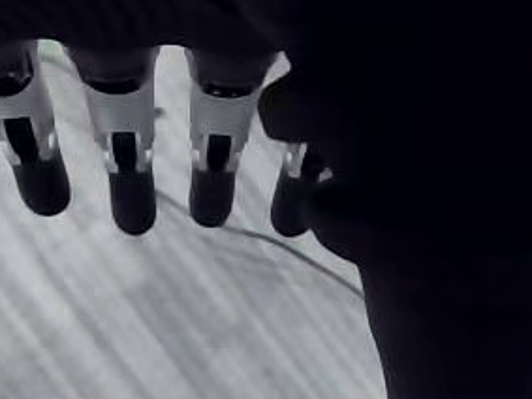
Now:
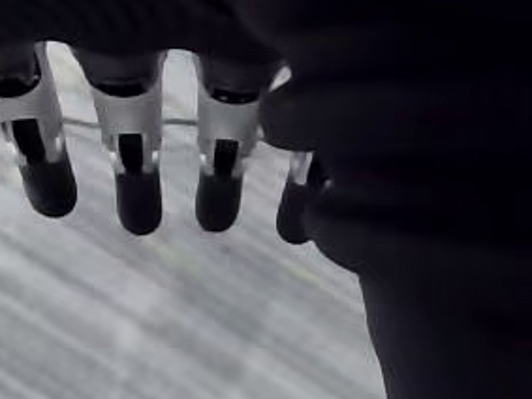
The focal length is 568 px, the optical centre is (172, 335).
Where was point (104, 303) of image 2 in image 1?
[134, 388]
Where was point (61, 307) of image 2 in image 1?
[90, 376]
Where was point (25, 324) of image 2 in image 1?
[49, 381]
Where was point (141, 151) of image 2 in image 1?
on the gripper
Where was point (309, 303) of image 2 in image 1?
out of view
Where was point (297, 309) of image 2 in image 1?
out of view
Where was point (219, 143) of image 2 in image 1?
on the gripper
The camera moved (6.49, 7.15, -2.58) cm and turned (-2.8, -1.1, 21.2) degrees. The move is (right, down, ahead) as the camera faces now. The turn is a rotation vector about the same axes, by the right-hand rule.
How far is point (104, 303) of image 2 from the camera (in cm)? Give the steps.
Match in image 1: (134, 388)
Lens distortion: small
Corrected for the turn = (134, 388) rotated by (2.8, 1.1, -21.2) degrees = (161, 369)
Shift in y = 369 − 303 = 66 px
Pixels from centre = 369 − 335 = 34 px
Depth = (focal length × move down − pixels from centre × move ahead) / shift = (568 × 7.15 − 34 × (-2.58)) / 66 = (4061.2 − (-87.72)) / 66 = 4148.92 / 66 = 62.9 cm
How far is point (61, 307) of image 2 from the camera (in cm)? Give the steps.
Match in image 1: (90, 376)
Lens distortion: small
Corrected for the turn = (90, 376) rotated by (2.8, 1.1, -21.2) degrees = (116, 373)
Shift in y = 373 − 307 = 66 px
Pixels from centre = 373 − 335 = 38 px
Depth = (focal length × move down − pixels from centre × move ahead) / shift = (568 × 7.15 − 38 × (-2.58)) / 66 = (4061.2 − (-98.04)) / 66 = 4159.24 / 66 = 63.0 cm
